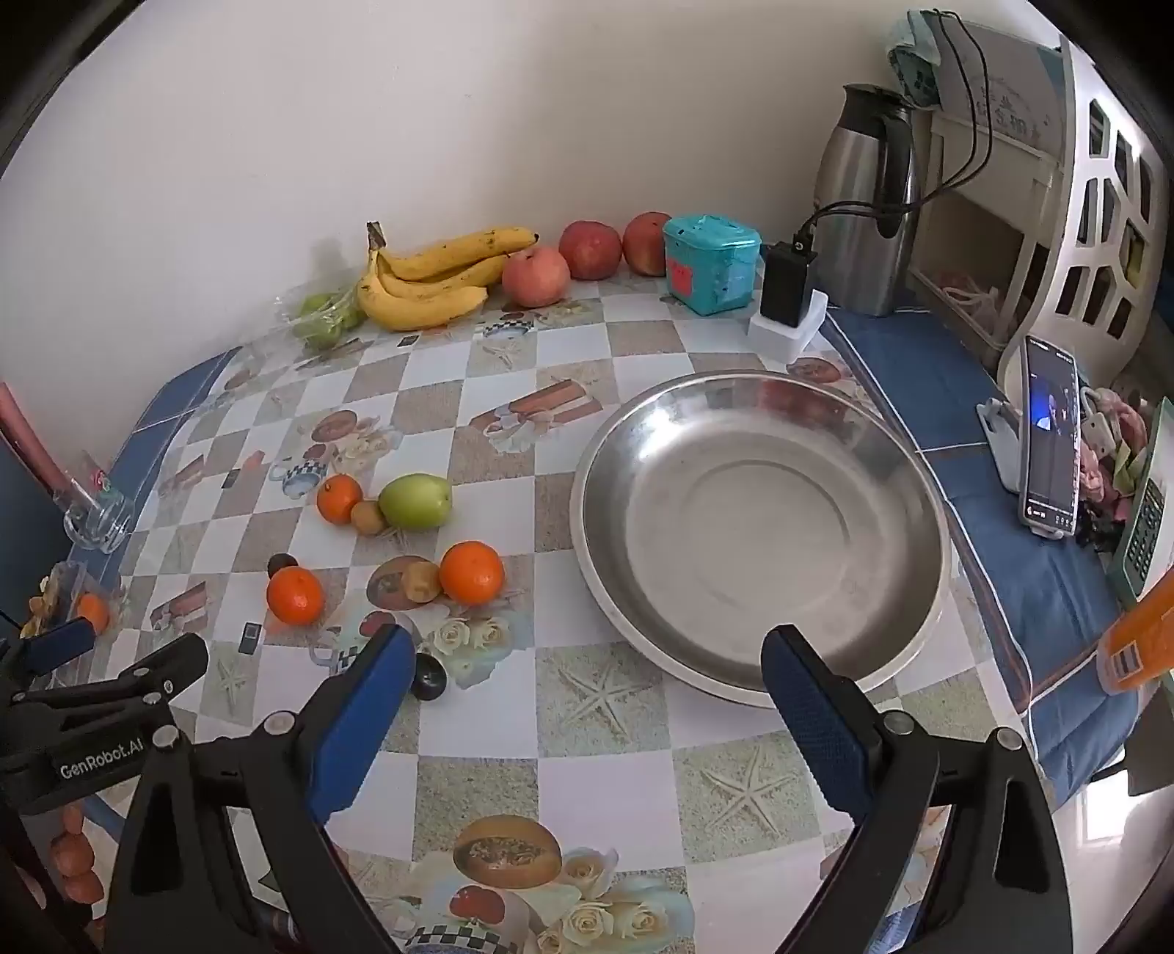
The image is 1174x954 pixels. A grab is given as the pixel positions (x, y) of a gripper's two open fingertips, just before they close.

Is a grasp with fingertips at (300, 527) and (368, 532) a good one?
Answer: No

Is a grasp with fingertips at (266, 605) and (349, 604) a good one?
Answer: Yes

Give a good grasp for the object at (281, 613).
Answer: [[282, 640], [327, 569]]

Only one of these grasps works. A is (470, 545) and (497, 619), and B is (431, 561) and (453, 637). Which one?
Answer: A

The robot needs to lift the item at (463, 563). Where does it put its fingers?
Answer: [[437, 611], [519, 555]]

